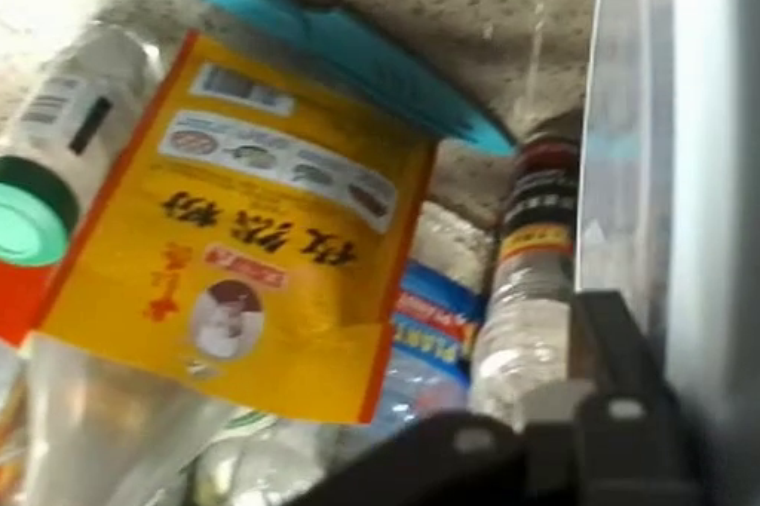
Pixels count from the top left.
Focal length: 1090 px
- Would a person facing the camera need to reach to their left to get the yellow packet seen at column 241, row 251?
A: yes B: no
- B
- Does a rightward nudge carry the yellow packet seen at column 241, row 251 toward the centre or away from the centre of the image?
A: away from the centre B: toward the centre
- B
